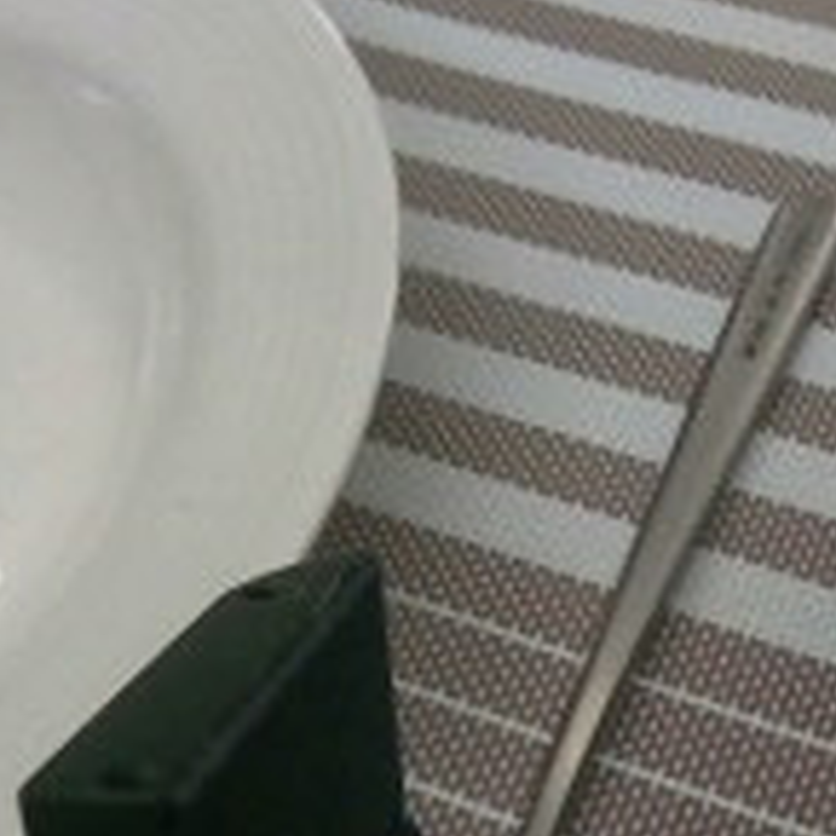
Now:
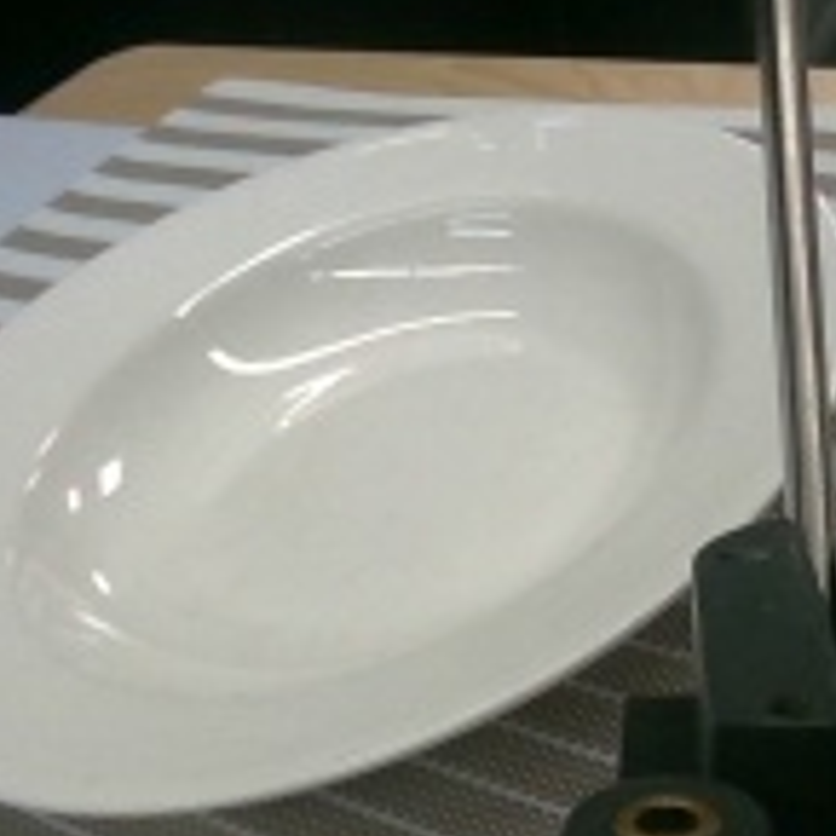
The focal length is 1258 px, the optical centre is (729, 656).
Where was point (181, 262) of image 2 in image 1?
out of view
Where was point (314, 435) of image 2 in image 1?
out of view
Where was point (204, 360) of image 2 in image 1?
out of view
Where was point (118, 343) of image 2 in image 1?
out of view
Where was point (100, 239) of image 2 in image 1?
out of view
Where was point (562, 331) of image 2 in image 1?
[1, 236]
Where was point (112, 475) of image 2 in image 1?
out of view
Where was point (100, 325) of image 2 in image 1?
out of view
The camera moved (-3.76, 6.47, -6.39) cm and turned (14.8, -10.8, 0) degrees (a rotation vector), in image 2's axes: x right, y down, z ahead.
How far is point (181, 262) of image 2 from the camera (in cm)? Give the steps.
Same point in image 1: out of view, so can't triangulate
Depth ≈ 31.3 cm
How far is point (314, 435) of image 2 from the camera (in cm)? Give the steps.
Same point in image 1: out of view, so can't triangulate
Depth ≈ 29.5 cm
